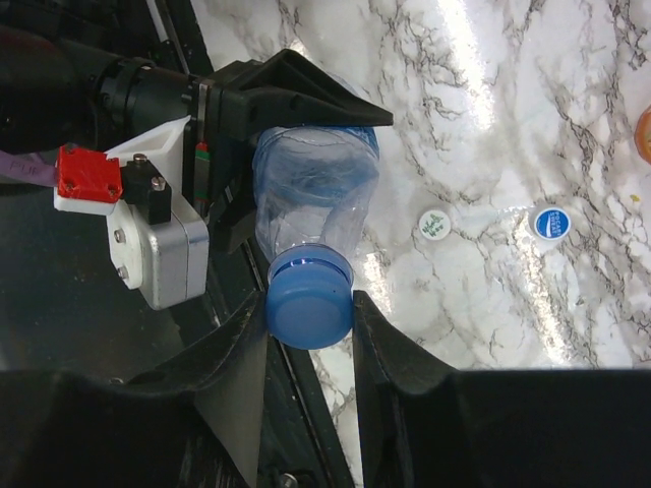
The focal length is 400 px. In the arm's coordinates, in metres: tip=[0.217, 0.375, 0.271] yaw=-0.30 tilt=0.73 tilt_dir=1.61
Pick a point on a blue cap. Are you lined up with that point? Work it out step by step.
Blue cap: pixel (310, 277)
Going straight down, the gripper lands at: (396, 217)
Offset right in the picture ≈ 0.003 m
Offset up in the picture ≈ 0.011 m, ignoring height (the point only appears below the landing spot because of the viewpoint)
Picture right, in the arm's axes = (cos(yaw), sin(yaw)) = (cos(-0.30), sin(-0.30)) = (0.955, -0.296)
Picture up, in the arm's axes = (-sin(yaw), cos(yaw)) = (0.296, 0.955)
Move = offset right · picture right + offset up · picture up = 0.003 · (0.955, -0.296) + 0.011 · (0.296, 0.955) = (0.006, 0.010) m
New position = tip + move = (0.217, 0.375) + (0.006, 0.010) = (0.223, 0.385) m
Length of the move = √(0.006² + 0.010²) = 0.012 m
Lined up (within 0.02 m)? 0.012 < 0.02, so yes
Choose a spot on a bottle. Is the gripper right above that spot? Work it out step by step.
Bottle: pixel (315, 182)
Going straight down, the gripper lands at: (396, 217)
Offset right in the picture ≈ -0.014 m
Offset up in the picture ≈ 0.041 m
Picture right, in the arm's axes = (cos(yaw), sin(yaw)) = (cos(-0.30), sin(-0.30)) = (0.955, -0.296)
Picture up, in the arm's axes = (-sin(yaw), cos(yaw)) = (0.296, 0.955)
Move = offset right · picture right + offset up · picture up = -0.014 · (0.955, -0.296) + 0.041 · (0.296, 0.955) = (-0.001, 0.043) m
New position = tip + move = (0.217, 0.375) + (-0.001, 0.043) = (0.216, 0.418) m
Length of the move = √((-0.001)² + 0.043²) = 0.043 m
Lined up (within 0.02 m)? 0.043 ≥ 0.02, so no
